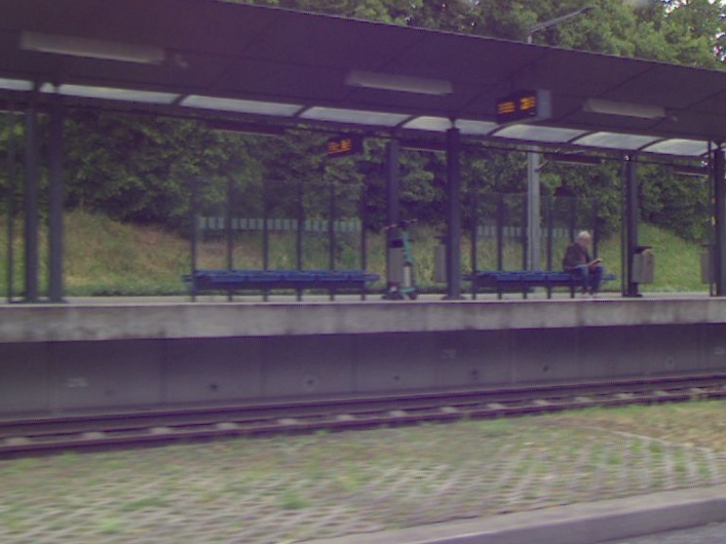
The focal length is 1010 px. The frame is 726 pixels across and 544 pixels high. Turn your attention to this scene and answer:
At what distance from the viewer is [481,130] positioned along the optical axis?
59.4 feet

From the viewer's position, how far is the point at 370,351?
12.6 m

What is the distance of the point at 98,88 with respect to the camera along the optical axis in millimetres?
14150

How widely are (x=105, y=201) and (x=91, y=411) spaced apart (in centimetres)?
2484

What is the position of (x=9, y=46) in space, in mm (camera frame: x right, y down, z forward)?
(-4094, -2511, 11818)

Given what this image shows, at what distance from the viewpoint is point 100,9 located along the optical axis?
1122 centimetres

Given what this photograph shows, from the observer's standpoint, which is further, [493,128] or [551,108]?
[493,128]

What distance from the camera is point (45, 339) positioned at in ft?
34.9

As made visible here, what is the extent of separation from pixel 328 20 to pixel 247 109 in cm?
363

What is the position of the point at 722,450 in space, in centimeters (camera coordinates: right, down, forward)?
(253, 120, 705)

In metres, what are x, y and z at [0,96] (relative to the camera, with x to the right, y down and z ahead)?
(-5.39, -2.51, 15.17)

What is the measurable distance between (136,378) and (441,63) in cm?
585

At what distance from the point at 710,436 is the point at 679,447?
504 mm

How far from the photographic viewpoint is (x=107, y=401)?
11.0m

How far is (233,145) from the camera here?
36.8 meters

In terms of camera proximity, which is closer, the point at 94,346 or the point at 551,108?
the point at 94,346

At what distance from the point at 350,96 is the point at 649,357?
5767 mm

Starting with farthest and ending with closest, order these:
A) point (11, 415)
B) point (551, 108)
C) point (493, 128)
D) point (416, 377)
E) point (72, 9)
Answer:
point (493, 128), point (551, 108), point (416, 377), point (72, 9), point (11, 415)

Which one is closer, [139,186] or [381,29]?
[381,29]

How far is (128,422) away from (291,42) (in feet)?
17.1

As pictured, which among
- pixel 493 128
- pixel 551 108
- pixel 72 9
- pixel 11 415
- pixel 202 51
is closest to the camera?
pixel 11 415

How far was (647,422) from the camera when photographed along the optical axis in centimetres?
822

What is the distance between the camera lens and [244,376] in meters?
11.8
